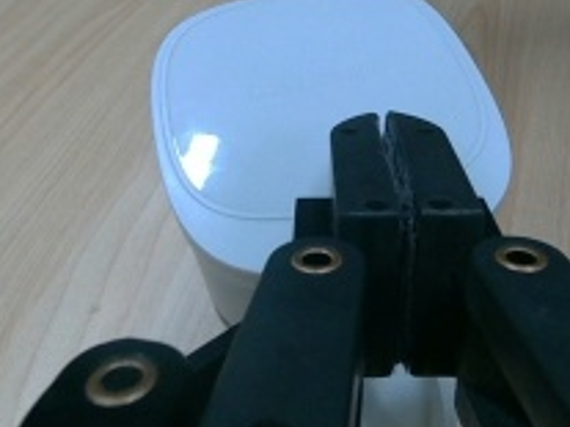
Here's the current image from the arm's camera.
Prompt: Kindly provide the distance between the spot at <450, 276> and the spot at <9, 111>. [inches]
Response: about 12.3 inches

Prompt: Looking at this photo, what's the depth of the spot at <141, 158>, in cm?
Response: about 30.0 centimetres

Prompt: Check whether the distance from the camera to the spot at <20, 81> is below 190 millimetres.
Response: no

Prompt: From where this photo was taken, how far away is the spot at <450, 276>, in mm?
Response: about 84 millimetres

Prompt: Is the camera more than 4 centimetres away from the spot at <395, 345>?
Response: yes

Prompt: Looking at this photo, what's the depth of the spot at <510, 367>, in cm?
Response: about 6.5 centimetres

